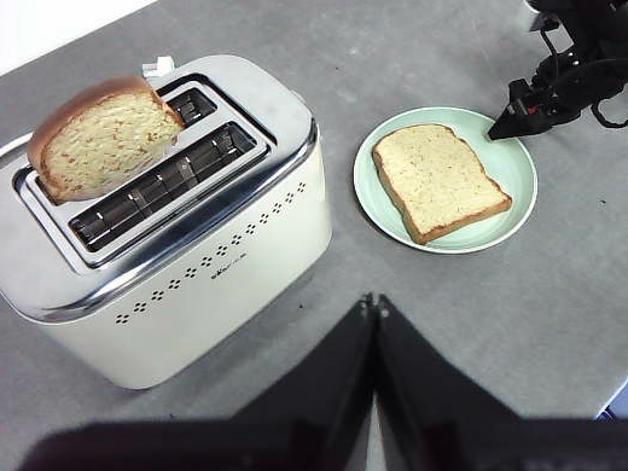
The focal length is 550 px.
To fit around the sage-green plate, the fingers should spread 8.1 inches.
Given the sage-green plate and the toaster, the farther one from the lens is the sage-green plate.
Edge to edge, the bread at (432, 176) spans 4.3 inches.
